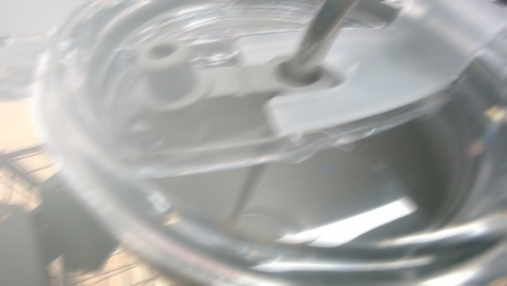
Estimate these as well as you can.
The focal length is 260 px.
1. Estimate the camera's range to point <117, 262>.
17.1 centimeters
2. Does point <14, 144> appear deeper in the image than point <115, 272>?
yes
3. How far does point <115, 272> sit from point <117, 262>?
0.6 centimeters
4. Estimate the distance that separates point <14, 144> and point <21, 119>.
3.2 centimeters
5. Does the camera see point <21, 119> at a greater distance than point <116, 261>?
yes
